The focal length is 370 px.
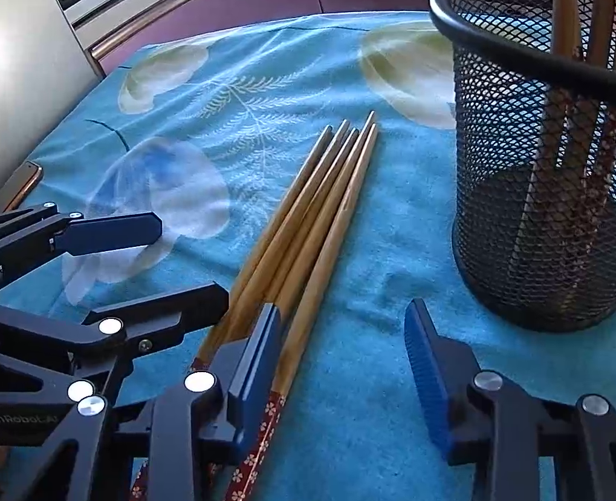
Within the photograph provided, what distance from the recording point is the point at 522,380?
10.2 cm

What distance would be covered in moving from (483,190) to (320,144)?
120 millimetres

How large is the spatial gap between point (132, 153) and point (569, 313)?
0.297 meters

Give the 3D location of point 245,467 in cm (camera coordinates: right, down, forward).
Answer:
(-2.2, 7.3, 10.9)

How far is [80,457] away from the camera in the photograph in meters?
0.055

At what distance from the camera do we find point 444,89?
0.661 ft

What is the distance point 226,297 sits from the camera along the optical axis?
0.139m

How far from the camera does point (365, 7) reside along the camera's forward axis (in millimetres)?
1206

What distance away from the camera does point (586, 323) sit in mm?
101

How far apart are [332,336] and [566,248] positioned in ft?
0.281

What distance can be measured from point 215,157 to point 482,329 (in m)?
0.182

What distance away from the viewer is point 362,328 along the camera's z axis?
133 mm

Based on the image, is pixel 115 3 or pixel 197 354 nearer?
pixel 197 354

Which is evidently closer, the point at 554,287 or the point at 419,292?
the point at 554,287

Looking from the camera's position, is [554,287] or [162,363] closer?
[554,287]

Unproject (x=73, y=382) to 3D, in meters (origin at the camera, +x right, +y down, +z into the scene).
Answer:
(-0.061, 0.035, 0.078)

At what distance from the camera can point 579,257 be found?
8.0 cm
